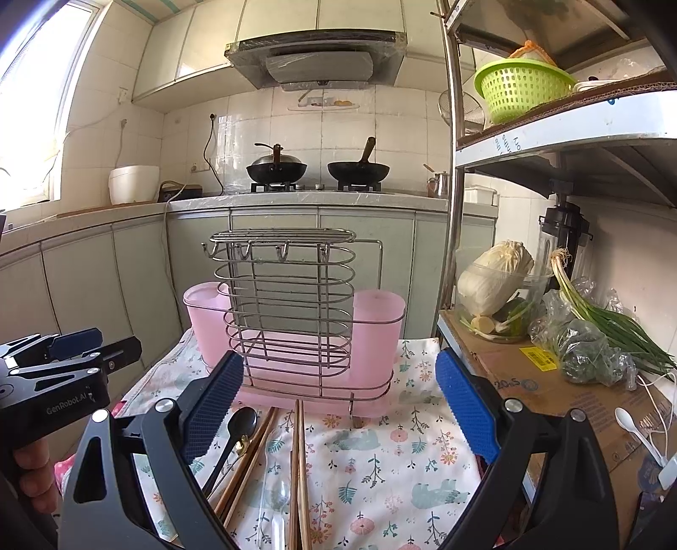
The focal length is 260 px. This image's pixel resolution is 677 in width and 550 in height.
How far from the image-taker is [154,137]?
1375mm

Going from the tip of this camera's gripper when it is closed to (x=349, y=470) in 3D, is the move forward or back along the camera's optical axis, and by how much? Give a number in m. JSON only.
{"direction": "forward", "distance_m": 0.109}

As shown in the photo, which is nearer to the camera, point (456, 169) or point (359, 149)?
point (456, 169)

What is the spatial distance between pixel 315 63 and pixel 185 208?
1042 millimetres

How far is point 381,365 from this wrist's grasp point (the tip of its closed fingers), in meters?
0.180

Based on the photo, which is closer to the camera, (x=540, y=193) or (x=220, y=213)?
(x=540, y=193)

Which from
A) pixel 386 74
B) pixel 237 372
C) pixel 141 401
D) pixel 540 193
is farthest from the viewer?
pixel 386 74

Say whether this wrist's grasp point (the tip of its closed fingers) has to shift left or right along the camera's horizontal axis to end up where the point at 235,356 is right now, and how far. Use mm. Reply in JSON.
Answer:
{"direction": "left", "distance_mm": 48}

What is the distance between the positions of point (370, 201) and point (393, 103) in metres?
0.903

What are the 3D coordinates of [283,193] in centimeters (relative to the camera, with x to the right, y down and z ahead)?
(-22.7, -35.0, 100.9)

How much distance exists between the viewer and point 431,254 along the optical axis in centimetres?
105.6

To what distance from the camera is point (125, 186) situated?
3.245 feet

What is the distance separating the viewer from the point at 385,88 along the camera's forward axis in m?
1.325

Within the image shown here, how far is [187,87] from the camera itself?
109.6 centimetres

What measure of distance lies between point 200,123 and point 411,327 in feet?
6.265

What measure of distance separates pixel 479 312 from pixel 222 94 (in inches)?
76.31

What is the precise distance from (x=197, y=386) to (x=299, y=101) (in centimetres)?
176.9

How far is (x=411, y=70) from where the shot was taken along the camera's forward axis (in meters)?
1.069

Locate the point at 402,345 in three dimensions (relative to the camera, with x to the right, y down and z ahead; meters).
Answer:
(0.116, 0.123, 0.464)

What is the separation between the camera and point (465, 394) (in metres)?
0.087

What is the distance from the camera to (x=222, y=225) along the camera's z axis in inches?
42.09

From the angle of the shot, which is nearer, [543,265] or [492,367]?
[492,367]

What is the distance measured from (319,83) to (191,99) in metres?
0.919

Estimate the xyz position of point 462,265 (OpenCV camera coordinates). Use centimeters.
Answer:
(26.3, -2.8, 51.6)

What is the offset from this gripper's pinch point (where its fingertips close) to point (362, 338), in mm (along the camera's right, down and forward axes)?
(24, 28, 148)

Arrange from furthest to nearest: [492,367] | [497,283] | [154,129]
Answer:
[154,129] > [497,283] > [492,367]

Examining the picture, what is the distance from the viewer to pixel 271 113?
141.4 centimetres
